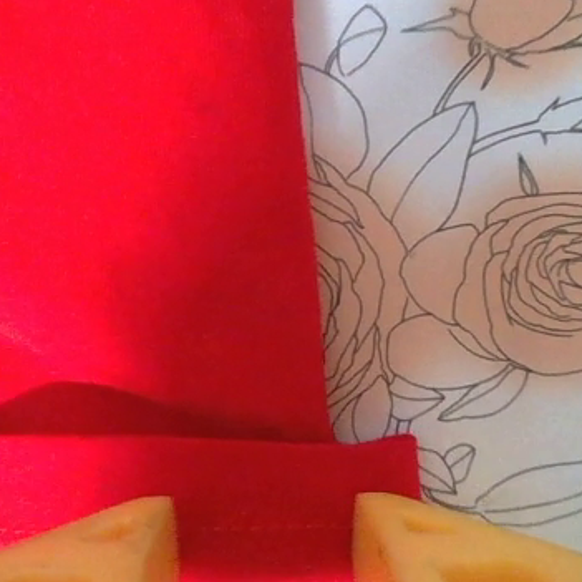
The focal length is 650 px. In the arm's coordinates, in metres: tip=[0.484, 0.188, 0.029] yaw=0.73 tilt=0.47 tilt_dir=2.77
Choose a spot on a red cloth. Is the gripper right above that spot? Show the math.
Red cloth: pixel (15, 169)
Spot straight below the gripper: (269, 520)
Gap right in the image ≈ -0.038 m
Gap up in the image ≈ 0.053 m
Image right, in the arm's axes = (cos(yaw), sin(yaw)) = (cos(0.73), sin(0.73)) = (0.745, 0.667)
Image up, in the arm's axes = (-sin(yaw), cos(yaw)) = (-0.667, 0.745)
Move = gap right * image right + gap up * image up = -0.038 * (0.745, 0.667) + 0.053 * (-0.667, 0.745) = (-0.064, 0.014) m
New position = tip + move = (0.484, 0.188) + (-0.064, 0.014) = (0.420, 0.202) m
Distance to move = sqrt((-0.064)^2 + 0.014^2) = 0.066 m
Lined up (within 0.02 m)? 0.066 >= 0.02, so no
